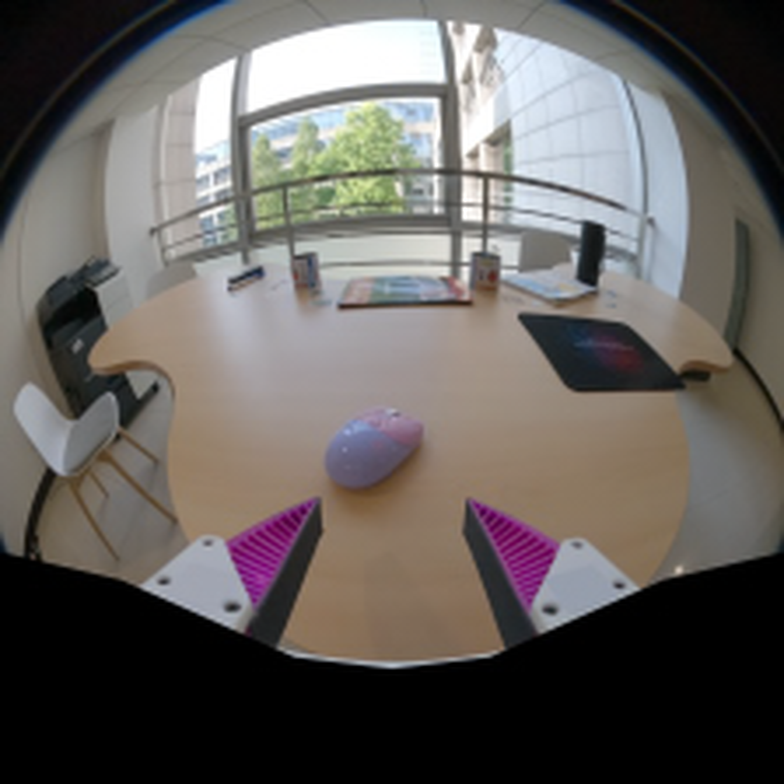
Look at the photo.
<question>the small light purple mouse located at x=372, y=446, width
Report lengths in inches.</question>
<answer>2.2in</answer>
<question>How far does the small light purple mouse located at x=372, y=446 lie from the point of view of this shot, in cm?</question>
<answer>25.5cm</answer>
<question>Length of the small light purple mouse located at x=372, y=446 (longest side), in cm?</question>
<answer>8.1cm</answer>
